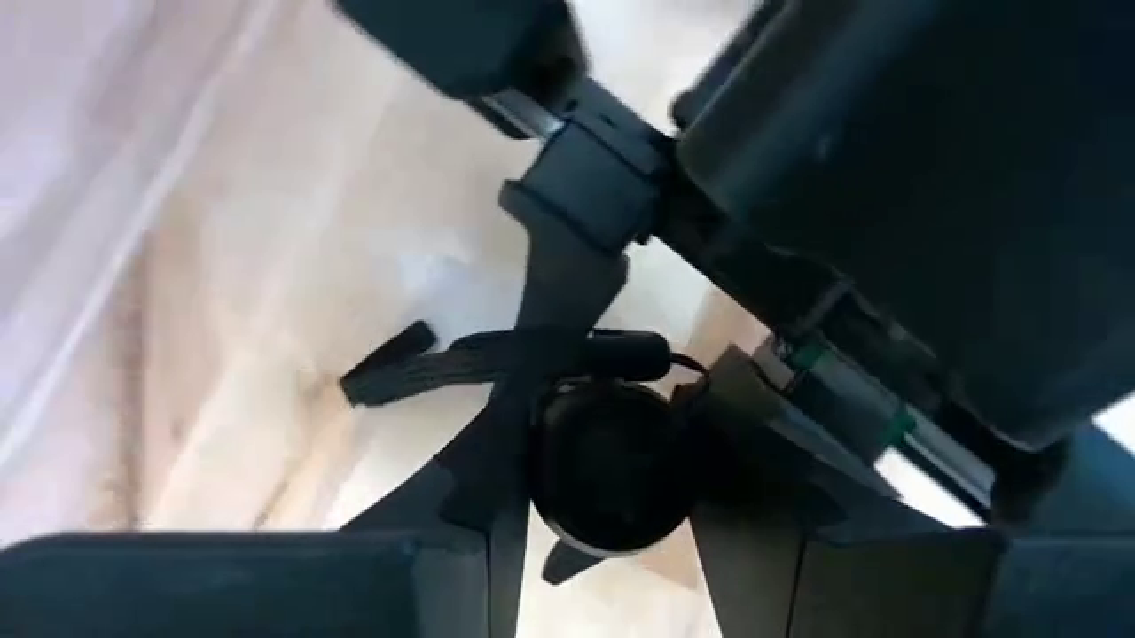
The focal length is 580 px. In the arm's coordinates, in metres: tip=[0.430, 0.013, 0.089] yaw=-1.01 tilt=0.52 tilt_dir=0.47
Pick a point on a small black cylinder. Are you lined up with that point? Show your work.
Small black cylinder: at (603, 465)
Spot straight below the gripper: (623, 418)
Error right in the image: about -0.006 m
Error up in the image: about -0.007 m
Image right, in the arm's axes = (cos(yaw), sin(yaw)) = (cos(-1.01), sin(-1.01)) = (0.532, -0.847)
Image up, in the arm's axes = (-sin(yaw), cos(yaw)) = (0.847, 0.532)
Move = error right * image right + error up * image up = -0.006 * (0.532, -0.847) + (-0.007) * (0.847, 0.532) = (-0.009, 0.001) m
Goal = tip + move = (0.430, 0.013) + (-0.009, 0.001) = (0.421, 0.014) m
Length of the move = sqrt((-0.009)^2 + 0.001^2) = 0.009 m
Lined up (within 0.02 m)? 0.009 < 0.02, so yes
